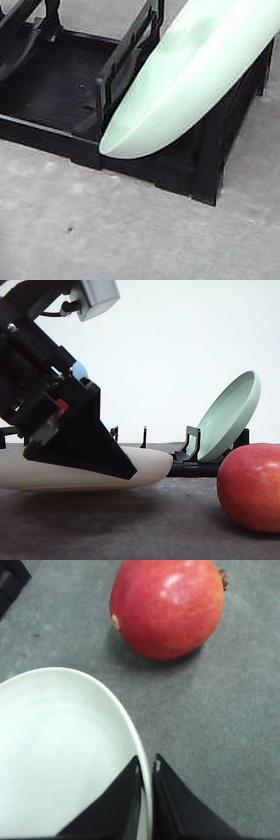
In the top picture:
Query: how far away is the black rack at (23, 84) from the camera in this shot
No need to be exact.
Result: 442 millimeters.
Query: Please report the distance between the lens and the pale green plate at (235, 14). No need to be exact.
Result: 252 millimeters.
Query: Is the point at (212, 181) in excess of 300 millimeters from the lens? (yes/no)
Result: Yes.
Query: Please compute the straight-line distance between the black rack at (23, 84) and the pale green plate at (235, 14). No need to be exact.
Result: 229 millimeters.
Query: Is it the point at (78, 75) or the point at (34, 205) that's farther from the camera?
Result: The point at (78, 75).
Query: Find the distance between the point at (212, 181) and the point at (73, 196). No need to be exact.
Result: 91 millimeters.
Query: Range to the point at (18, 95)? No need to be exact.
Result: 435 millimeters.
